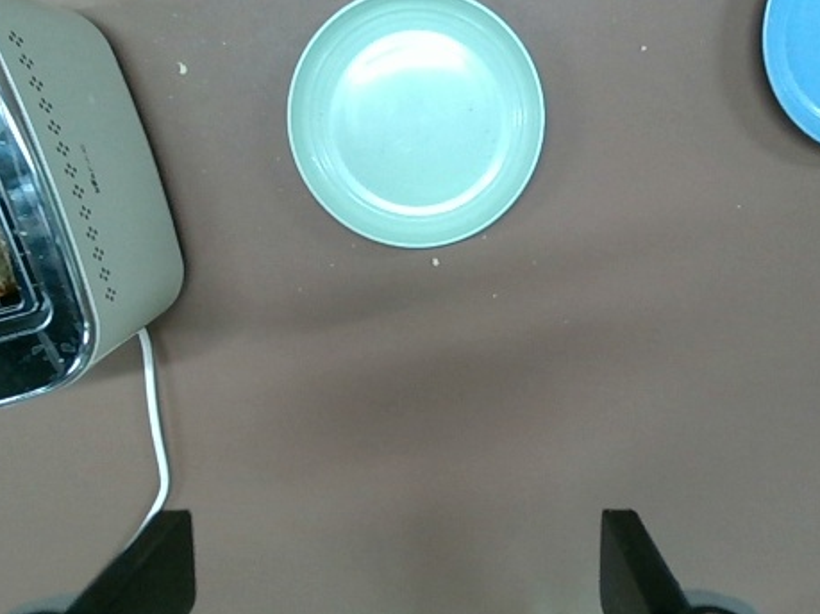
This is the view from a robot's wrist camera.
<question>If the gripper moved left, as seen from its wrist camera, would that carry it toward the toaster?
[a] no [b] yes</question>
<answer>[b] yes</answer>
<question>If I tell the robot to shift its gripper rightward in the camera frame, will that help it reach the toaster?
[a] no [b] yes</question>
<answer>[a] no</answer>
